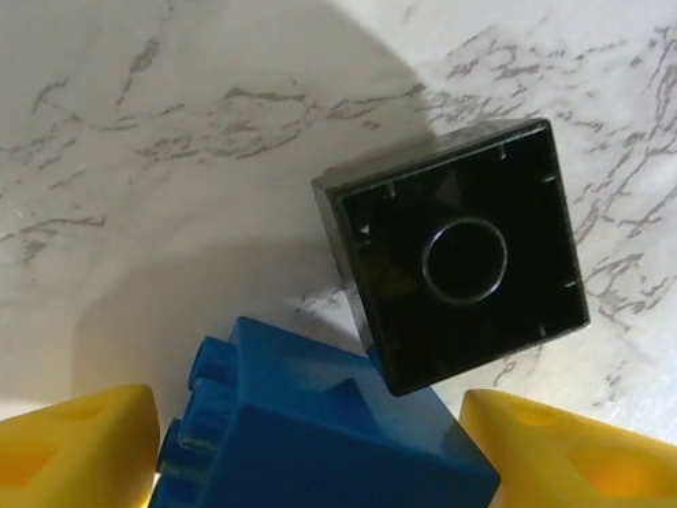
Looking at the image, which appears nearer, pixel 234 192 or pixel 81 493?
pixel 81 493

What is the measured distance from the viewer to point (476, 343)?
0.266 ft

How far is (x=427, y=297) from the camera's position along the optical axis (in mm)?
78

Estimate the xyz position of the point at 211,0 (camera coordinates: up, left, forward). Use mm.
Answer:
(40, 20, 83)

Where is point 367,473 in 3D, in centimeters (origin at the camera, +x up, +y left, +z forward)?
(-2.8, -0.4, 6.8)

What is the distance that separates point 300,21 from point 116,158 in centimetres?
3.7

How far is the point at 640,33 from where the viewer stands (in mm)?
98

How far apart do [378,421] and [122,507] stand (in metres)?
0.041

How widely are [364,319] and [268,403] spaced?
0.066 ft

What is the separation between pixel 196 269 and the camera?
0.092 meters

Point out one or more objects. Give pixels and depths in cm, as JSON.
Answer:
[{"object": "blue lego", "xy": [305, 470], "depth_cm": 6.7}, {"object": "black lego", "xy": [457, 258], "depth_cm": 7.8}]

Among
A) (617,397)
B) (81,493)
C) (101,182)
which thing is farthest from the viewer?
(617,397)

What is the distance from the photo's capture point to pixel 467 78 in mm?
94

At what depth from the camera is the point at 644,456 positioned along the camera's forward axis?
0.234 ft

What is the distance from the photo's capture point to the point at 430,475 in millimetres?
70

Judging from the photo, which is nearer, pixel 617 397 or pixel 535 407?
pixel 535 407

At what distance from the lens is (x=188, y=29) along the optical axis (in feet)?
0.273

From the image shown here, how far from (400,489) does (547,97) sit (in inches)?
2.78
